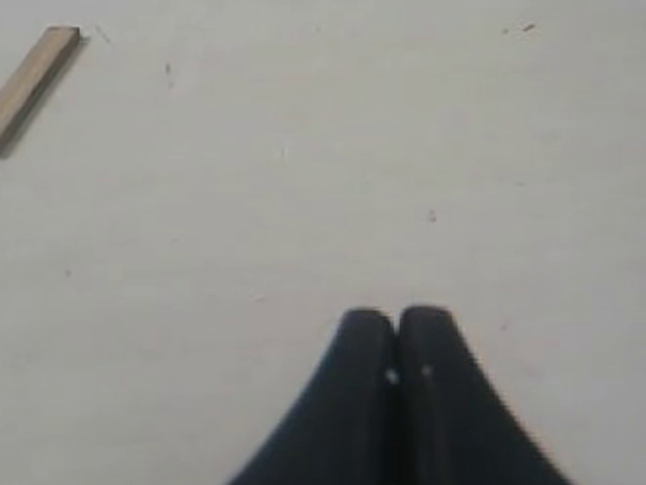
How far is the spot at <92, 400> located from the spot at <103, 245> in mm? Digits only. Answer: 81
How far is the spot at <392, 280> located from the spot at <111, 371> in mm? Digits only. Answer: 109
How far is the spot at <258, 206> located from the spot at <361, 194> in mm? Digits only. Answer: 45
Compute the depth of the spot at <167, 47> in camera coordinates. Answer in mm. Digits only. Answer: 532
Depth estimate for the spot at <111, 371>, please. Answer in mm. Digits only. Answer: 363
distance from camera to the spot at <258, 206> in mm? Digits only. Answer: 422
